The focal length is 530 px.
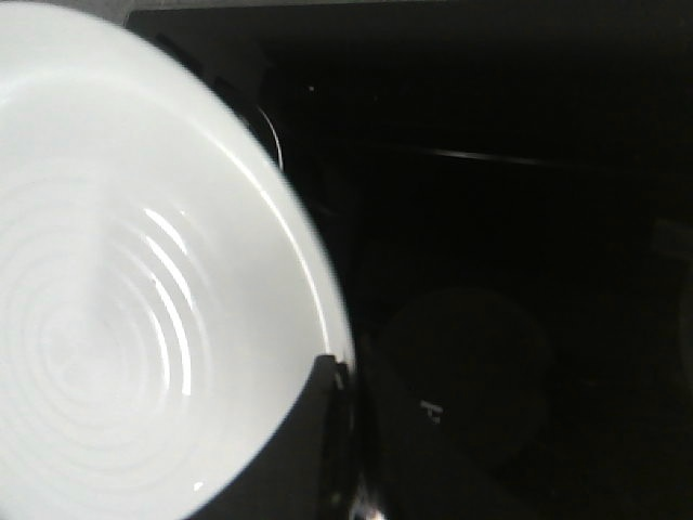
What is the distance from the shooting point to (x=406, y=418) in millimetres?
85

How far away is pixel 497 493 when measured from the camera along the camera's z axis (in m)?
0.065

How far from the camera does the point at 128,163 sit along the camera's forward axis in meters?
0.133

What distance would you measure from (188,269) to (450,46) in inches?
10.59

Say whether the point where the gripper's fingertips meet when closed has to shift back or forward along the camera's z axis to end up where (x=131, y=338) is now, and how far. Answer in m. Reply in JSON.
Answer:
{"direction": "forward", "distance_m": 0.022}

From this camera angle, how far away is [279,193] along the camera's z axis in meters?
0.124

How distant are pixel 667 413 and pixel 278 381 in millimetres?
208

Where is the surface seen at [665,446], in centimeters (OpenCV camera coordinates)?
(14.8, 9.1, 24.6)

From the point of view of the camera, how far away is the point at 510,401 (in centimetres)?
28.0

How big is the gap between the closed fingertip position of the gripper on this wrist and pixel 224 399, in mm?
38

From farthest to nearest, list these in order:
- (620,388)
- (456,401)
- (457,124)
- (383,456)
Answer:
1. (457,124)
2. (456,401)
3. (620,388)
4. (383,456)

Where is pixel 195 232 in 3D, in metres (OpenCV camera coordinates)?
(-0.037, -0.004, 0.133)

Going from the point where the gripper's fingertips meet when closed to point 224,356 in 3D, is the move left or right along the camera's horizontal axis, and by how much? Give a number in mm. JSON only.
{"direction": "left", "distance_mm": 33}

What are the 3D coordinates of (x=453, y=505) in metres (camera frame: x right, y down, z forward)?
(0.013, 0.030, 0.063)

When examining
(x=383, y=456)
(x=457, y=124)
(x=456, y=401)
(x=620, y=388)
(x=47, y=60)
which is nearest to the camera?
(x=383, y=456)

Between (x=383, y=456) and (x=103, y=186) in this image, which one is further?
(x=103, y=186)

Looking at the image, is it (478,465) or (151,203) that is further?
(478,465)

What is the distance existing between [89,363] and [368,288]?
20.6 centimetres

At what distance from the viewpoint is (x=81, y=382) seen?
144 mm

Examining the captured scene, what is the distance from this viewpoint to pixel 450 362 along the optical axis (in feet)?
0.978

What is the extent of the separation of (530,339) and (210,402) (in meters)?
0.198

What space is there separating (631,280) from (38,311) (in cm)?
25.8

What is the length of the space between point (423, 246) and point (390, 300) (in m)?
0.039

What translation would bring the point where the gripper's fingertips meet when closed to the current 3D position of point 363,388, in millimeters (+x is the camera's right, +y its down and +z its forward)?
(1, -6, -20)

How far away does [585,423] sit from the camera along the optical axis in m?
0.263

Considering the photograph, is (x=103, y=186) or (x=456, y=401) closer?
(x=103, y=186)

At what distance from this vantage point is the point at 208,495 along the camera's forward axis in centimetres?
13.5
